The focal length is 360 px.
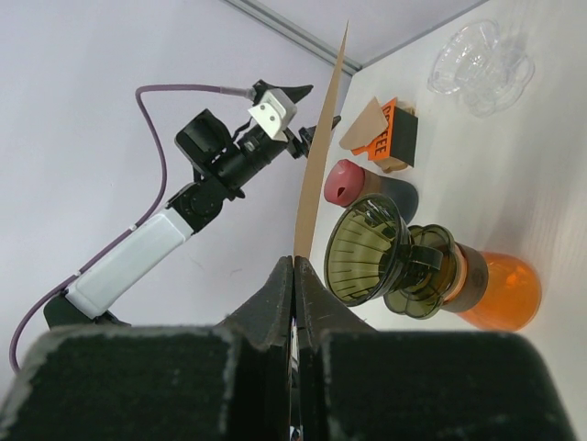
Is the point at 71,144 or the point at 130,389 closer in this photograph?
the point at 130,389

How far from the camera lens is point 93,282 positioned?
474 millimetres

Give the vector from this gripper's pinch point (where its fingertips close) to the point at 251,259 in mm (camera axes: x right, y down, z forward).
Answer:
(-116, 77, 770)

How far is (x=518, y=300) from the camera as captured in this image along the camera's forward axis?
36.2cm

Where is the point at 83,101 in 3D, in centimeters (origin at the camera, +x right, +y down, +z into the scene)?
(-44.7, -25.3, 74.2)

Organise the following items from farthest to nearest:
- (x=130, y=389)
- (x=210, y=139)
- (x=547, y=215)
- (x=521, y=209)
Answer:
(x=210, y=139), (x=521, y=209), (x=547, y=215), (x=130, y=389)

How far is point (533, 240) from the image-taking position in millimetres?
395

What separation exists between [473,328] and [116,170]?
74.2 cm

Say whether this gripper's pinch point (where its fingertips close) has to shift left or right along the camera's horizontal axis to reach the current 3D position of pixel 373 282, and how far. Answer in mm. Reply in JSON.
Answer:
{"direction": "right", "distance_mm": 76}

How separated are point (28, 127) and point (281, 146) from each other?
560mm

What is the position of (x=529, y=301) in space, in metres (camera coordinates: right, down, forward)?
(0.238, 0.081, 0.364)

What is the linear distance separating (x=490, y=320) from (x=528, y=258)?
0.277 ft

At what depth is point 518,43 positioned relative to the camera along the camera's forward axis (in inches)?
19.63

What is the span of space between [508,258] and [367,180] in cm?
22.5

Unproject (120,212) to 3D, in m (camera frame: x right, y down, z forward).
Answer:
(-0.391, -0.022, 0.790)

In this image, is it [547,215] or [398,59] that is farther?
[398,59]

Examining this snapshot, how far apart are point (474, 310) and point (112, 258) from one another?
1.460 ft

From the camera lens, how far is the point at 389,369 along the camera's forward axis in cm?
3.1

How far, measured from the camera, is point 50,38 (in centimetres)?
71.0

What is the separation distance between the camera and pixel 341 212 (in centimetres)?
77.1

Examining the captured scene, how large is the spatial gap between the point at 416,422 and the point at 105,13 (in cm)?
94.0

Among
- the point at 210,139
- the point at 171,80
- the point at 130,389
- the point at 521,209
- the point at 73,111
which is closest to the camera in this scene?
the point at 130,389

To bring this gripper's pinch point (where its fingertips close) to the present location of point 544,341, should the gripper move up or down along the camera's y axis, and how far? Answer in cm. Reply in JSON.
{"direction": "down", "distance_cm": 10.1}

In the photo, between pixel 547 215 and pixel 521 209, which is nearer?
pixel 547 215

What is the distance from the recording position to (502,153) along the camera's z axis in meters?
0.465

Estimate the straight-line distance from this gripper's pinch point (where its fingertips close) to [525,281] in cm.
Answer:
32.6

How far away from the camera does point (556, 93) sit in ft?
1.399
